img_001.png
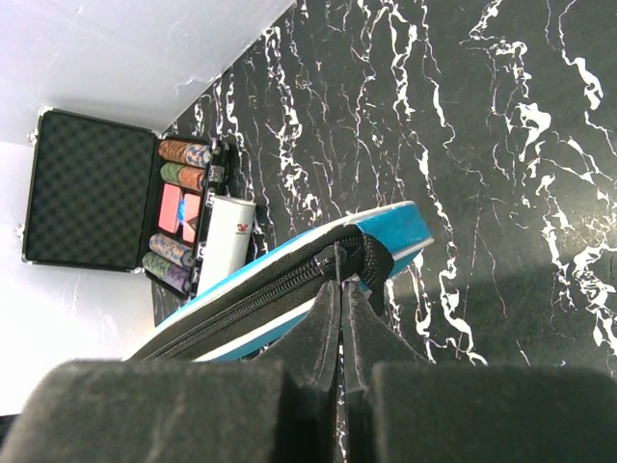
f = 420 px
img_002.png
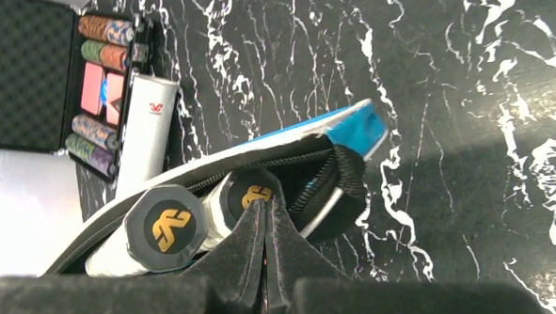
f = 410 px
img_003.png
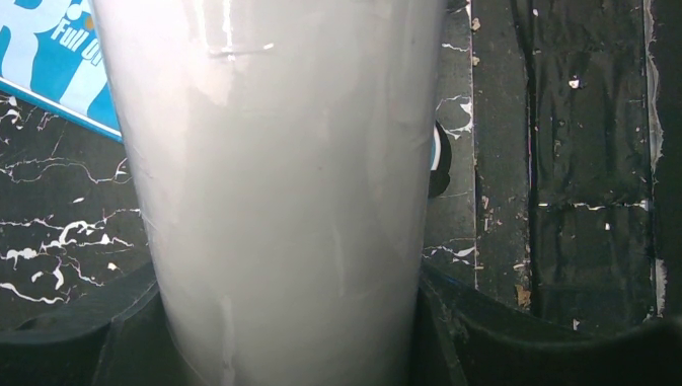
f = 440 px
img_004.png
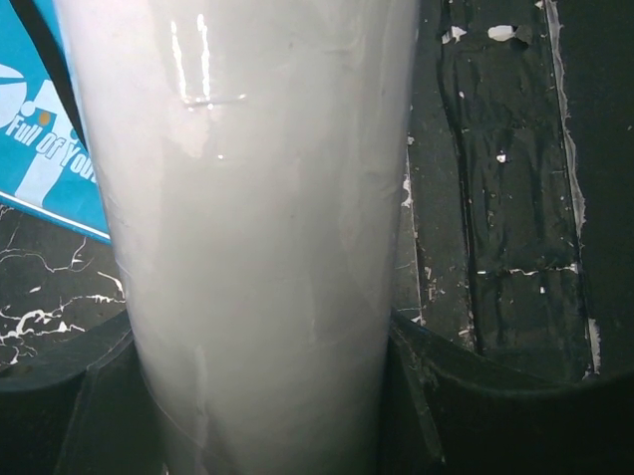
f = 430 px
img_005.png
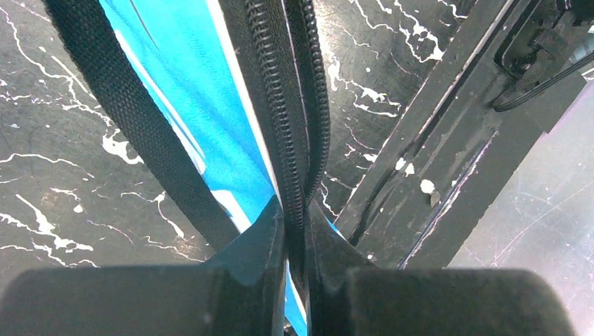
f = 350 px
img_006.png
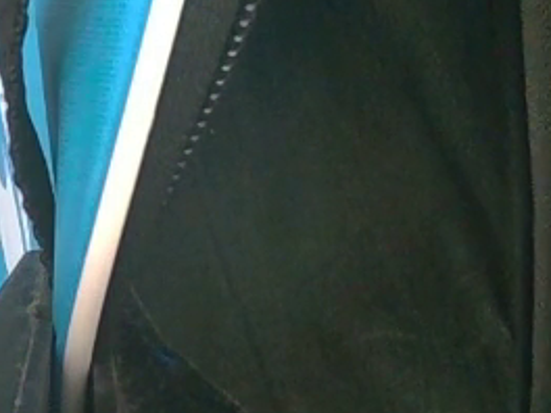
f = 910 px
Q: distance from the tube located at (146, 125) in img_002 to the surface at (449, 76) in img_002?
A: 16.7 inches
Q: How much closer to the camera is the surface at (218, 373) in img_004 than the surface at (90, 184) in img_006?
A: 0.9 inches
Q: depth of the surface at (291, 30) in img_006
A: 11.5 inches
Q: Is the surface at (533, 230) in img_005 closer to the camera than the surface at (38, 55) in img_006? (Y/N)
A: N
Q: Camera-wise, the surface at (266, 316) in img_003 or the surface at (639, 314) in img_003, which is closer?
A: The surface at (266, 316) in img_003
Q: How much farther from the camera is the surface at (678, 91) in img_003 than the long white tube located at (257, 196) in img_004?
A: 8.3 inches
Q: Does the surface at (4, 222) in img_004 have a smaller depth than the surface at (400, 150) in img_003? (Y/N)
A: N
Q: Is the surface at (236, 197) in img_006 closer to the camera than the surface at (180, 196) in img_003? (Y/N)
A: N
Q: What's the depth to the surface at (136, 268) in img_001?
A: 36.0 inches
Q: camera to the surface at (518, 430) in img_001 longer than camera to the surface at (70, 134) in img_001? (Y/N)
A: N
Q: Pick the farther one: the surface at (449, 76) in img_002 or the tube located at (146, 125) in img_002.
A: The tube located at (146, 125) in img_002
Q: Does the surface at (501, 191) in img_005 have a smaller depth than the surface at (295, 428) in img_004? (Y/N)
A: N
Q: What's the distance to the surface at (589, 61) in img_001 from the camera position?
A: 13.8 inches
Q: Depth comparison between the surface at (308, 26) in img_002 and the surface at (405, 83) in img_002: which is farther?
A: The surface at (308, 26) in img_002
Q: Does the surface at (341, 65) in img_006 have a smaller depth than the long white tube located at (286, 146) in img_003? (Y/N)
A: N
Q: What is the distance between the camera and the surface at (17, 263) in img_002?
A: 31.9 inches
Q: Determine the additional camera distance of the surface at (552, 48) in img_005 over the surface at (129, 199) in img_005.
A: 2.1 inches
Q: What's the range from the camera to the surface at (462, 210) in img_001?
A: 17.0 inches
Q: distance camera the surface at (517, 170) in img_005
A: 14.5 inches
